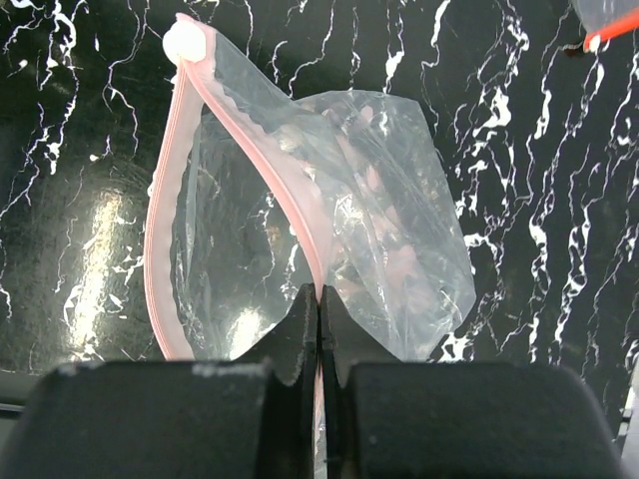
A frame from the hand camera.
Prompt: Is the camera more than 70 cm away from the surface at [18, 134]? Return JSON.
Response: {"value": false}

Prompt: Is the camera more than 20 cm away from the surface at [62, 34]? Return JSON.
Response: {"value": true}

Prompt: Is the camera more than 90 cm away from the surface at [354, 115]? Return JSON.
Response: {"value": false}

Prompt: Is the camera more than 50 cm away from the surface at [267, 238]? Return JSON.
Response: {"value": false}

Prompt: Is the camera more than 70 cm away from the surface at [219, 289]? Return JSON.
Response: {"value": false}

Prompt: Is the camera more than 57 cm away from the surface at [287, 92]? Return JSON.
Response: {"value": false}

